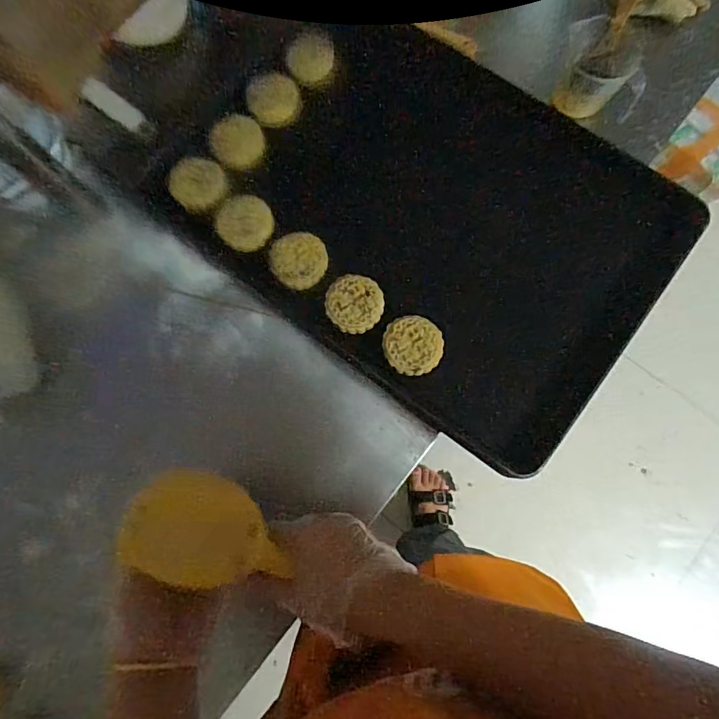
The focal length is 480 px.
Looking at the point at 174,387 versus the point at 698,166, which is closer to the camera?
the point at 174,387

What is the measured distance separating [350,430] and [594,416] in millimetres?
1137

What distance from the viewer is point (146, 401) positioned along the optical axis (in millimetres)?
585

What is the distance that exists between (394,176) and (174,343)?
0.351m

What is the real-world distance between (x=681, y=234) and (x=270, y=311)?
0.482 metres

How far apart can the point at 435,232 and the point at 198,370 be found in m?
0.346

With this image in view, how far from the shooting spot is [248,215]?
0.573 meters

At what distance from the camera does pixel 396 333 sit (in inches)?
21.34

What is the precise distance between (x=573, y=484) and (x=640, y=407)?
0.302 meters

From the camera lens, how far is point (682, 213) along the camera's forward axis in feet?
1.723

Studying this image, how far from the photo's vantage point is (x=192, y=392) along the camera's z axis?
1.968ft

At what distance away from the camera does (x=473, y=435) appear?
0.555 metres

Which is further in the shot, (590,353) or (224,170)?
(224,170)

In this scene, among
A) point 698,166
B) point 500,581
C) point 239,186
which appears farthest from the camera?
point 698,166

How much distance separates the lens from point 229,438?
1.960 ft

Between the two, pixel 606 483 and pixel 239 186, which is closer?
pixel 239 186

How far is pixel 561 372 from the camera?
531mm

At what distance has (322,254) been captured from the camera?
57.0 cm

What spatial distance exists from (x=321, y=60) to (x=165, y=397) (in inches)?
18.28

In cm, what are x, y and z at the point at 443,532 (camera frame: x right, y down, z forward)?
(22.1, 45.6, 125.9)

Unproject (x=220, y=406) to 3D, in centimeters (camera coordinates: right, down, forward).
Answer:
(-17.5, 5.9, 60.3)

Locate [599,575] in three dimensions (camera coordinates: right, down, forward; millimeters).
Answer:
(715, 642, 1422)

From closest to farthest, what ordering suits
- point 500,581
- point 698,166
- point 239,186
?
point 239,186 < point 500,581 < point 698,166
